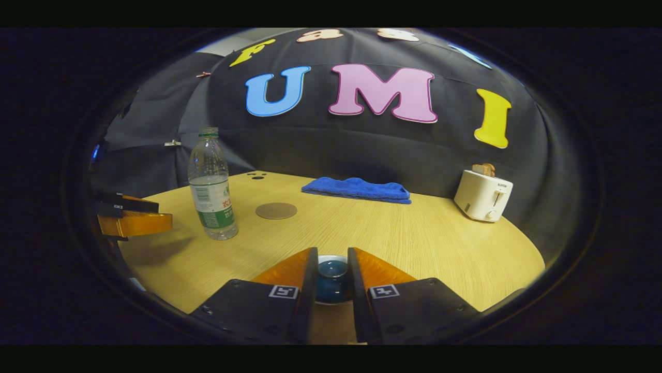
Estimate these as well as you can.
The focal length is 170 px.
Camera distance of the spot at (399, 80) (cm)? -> 42.7 cm.
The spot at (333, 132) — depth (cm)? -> The spot at (333, 132) sits about 58.8 cm away.
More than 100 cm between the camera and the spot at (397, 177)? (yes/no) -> No.
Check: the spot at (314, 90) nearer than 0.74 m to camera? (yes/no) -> Yes.
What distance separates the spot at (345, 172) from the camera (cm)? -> About 64.7 cm from the camera.
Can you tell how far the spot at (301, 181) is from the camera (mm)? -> Depth: 649 mm.
